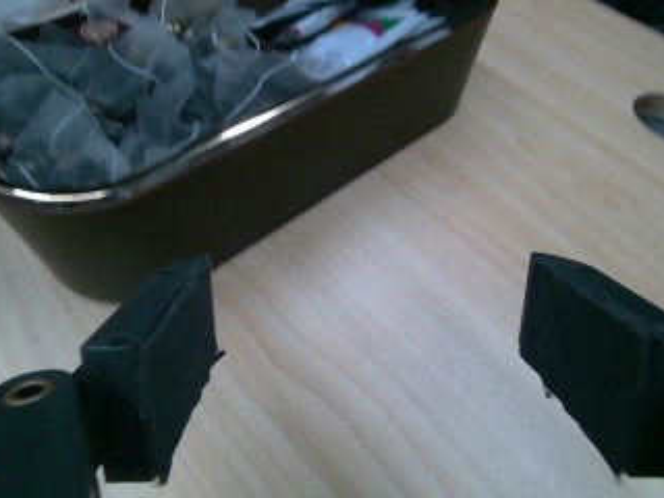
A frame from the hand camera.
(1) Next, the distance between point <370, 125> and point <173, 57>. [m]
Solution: Close to 0.090 m.
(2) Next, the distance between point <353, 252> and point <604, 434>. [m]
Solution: Close to 0.144 m.
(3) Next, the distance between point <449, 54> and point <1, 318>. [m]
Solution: Close to 0.227 m.
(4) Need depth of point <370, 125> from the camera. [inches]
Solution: Roughly 8.2 in.
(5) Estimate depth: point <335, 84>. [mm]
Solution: Approximately 174 mm.
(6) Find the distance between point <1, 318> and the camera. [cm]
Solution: Looks like 18.0 cm.
